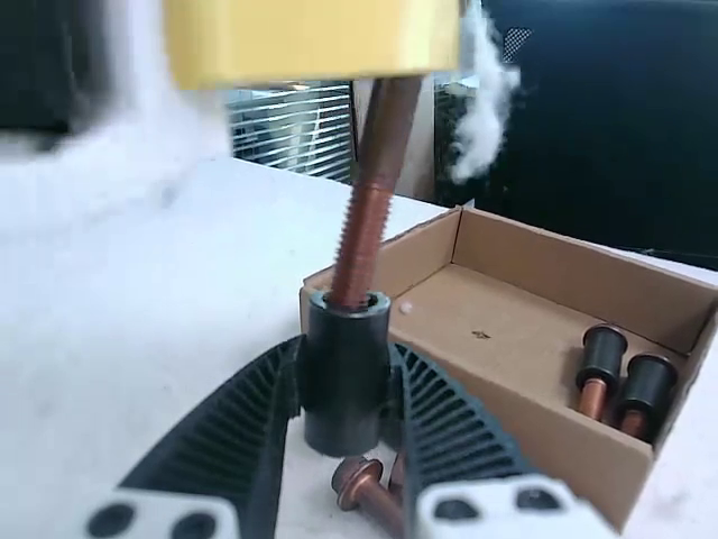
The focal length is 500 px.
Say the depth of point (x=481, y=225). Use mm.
approximately 338 millimetres

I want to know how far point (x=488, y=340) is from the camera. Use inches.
approximately 11.0 inches

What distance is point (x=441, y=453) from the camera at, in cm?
approximately 8.8 centimetres

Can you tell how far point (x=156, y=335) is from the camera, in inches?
approximately 11.0 inches

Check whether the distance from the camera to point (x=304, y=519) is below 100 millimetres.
no

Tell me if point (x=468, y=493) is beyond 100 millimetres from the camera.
no

